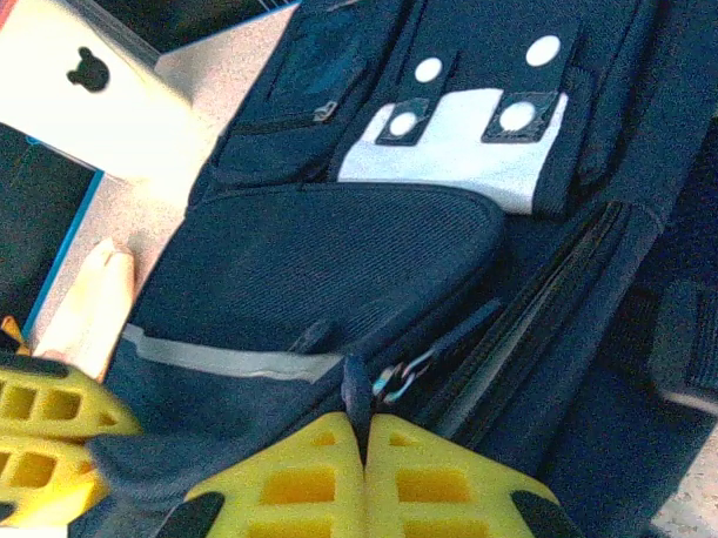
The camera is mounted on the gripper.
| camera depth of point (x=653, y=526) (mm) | 178 |
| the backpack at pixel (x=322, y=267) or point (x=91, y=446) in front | point (x=91, y=446) |
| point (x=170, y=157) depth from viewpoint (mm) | 579 |
